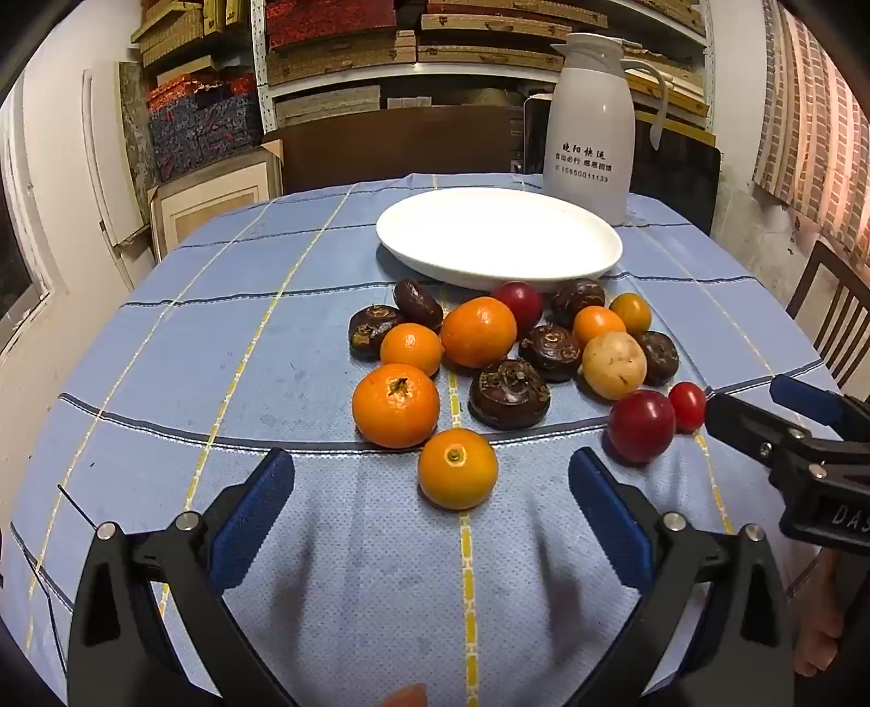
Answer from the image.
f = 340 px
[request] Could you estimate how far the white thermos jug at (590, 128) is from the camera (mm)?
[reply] ~329 millimetres
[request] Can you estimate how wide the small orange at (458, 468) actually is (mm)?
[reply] ~35 millimetres
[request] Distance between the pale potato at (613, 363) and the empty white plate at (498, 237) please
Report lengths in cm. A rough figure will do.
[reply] ~23 centimetres
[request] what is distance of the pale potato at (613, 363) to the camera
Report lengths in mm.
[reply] ~173 millimetres
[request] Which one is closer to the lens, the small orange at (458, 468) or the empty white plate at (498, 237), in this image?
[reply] the small orange
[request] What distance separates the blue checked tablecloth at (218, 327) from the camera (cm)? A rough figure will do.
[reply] ~27 centimetres
